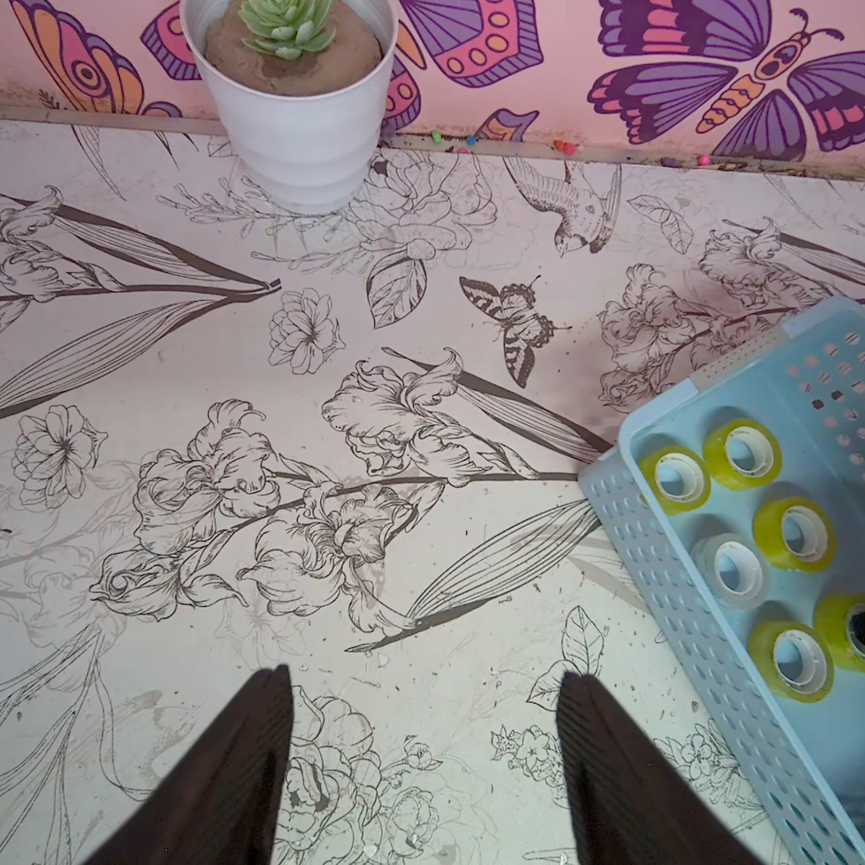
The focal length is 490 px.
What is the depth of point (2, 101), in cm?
41.2
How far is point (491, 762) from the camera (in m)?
0.295
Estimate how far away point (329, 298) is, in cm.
37.3
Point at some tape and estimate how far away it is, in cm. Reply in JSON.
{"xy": [790, 656], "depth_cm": 33.4}
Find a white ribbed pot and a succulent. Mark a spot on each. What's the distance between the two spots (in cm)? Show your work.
White ribbed pot: pixel (304, 142), depth ≈ 30.5 cm
Succulent: pixel (290, 31), depth ≈ 28.8 cm
Difference in the image plane ≈ 5.3 cm
Depth difference = 30.5 - 28.8 = 1.7 cm
Total distance = √(difference in the image plane² + depth difference²) = √(5.3² + 1.7²) = 5.6 cm
